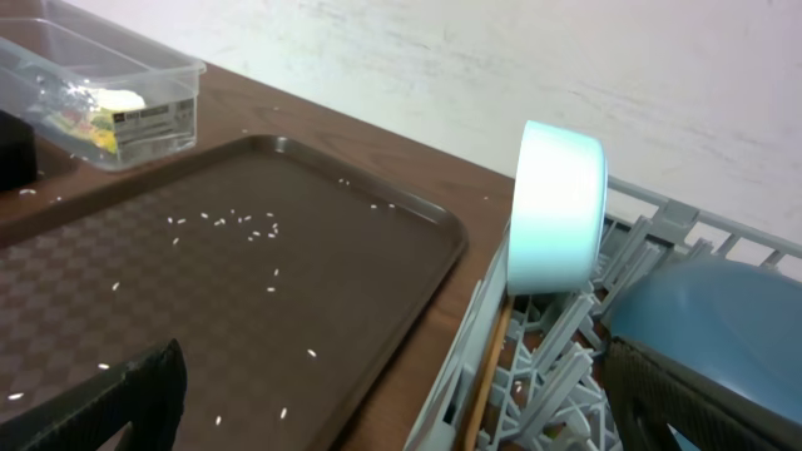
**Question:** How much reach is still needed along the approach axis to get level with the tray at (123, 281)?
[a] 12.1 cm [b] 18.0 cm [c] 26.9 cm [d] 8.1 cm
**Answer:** b

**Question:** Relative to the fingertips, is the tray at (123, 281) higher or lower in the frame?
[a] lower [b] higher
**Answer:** b

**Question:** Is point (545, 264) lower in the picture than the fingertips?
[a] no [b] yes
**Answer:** a

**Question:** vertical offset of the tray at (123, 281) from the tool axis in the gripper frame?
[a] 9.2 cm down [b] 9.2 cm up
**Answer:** a

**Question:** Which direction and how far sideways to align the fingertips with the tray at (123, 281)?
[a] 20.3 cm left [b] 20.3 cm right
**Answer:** a

